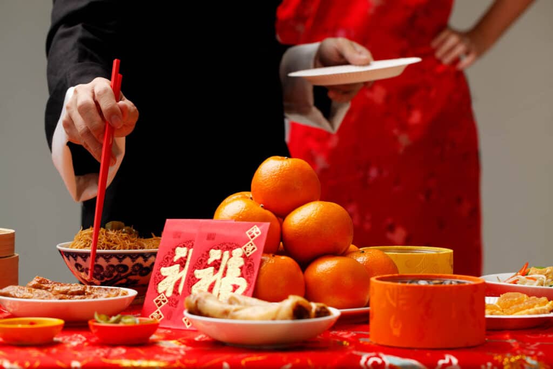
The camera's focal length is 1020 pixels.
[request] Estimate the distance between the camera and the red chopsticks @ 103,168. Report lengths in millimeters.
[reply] 1192
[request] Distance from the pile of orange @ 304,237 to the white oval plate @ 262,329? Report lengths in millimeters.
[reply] 204
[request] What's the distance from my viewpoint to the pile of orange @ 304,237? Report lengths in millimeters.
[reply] 1144
